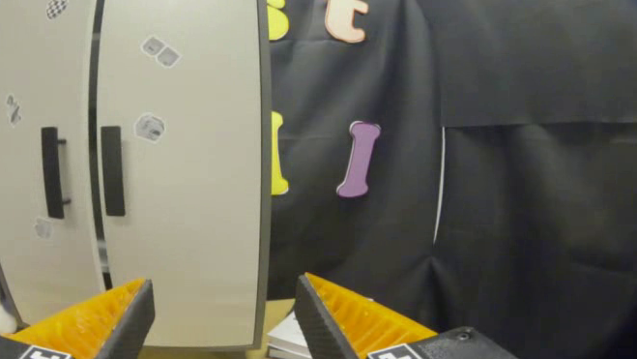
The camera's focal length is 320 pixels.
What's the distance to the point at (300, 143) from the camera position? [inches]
The point at (300, 143) sits about 41.7 inches away.
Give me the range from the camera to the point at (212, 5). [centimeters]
39.8 centimeters from the camera.
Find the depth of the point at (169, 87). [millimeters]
It's roughly 402 millimeters from the lens.
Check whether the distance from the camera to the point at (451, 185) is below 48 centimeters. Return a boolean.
false
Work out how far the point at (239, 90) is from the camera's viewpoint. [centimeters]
43.9 centimeters.
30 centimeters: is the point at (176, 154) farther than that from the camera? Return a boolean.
true
